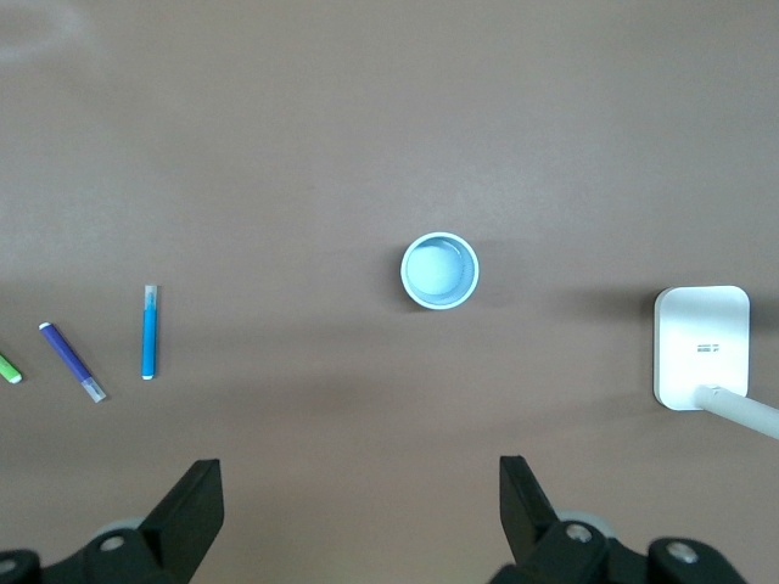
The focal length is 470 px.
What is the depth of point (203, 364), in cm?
66.1
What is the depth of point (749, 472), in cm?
66.2
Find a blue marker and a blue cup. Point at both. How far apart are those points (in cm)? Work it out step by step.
Blue marker: at (50, 331), depth ≈ 64.9 cm
Blue cup: at (440, 268), depth ≈ 62.9 cm
Offset in the image plane ≈ 54.6 cm
Depth offset = 64.9 − 62.9 = 2.0 cm
Total distance = √(offset in the image plane² + depth offset²) = √(54.6² + 2.0²) = 54.6 cm
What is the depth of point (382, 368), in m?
0.66
